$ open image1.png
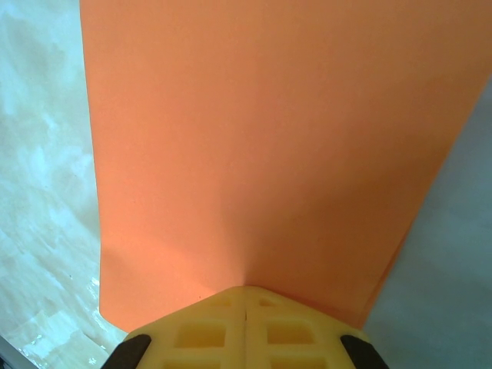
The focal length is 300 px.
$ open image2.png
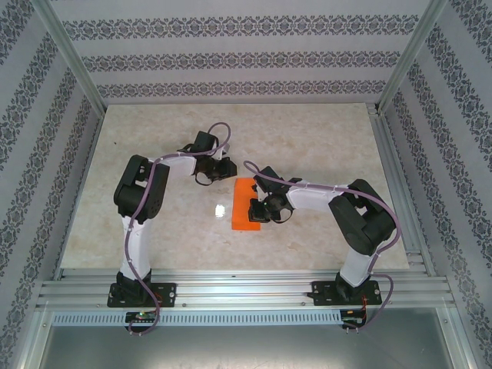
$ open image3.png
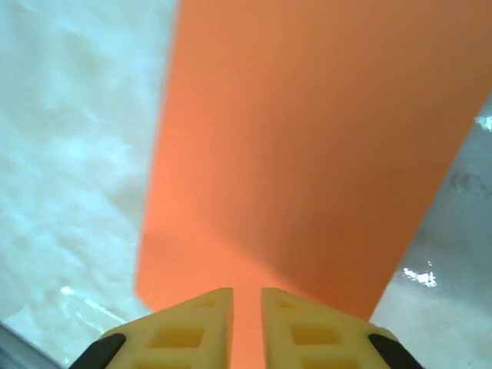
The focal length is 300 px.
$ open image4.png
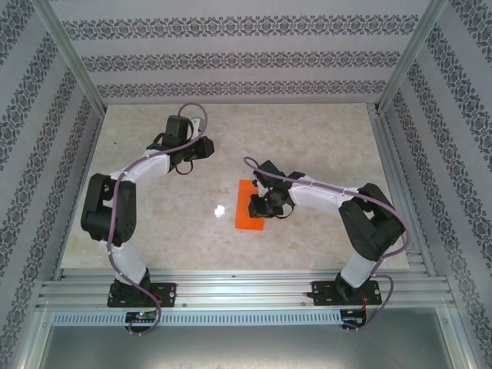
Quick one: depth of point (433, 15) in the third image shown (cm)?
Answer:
about 7.5 cm
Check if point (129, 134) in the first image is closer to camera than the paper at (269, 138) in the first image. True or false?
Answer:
false
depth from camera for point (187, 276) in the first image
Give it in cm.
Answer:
about 10.0 cm
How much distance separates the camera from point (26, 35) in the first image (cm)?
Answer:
about 10.0 cm
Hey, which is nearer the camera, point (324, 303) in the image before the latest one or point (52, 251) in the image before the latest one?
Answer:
point (324, 303) in the image before the latest one
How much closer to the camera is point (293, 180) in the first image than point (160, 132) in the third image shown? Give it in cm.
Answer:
5.0 cm
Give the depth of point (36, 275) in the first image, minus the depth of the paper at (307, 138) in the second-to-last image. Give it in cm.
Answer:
6.9 cm
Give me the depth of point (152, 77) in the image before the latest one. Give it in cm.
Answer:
about 11.5 cm
